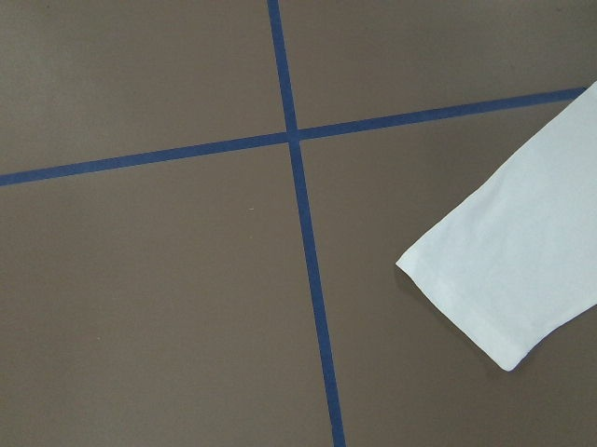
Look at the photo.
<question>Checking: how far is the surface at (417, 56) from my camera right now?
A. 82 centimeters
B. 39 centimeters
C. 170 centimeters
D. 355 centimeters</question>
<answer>B</answer>
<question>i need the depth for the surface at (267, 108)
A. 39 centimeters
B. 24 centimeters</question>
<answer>A</answer>
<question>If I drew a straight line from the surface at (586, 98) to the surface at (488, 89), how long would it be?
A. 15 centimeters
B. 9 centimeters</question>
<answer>B</answer>
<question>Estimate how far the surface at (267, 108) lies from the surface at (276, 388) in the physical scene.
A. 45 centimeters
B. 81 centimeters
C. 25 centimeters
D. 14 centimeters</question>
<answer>C</answer>
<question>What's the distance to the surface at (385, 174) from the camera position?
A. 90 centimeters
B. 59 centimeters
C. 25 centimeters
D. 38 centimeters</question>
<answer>D</answer>
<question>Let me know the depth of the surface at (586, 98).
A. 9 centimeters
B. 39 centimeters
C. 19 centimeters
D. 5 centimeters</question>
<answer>B</answer>
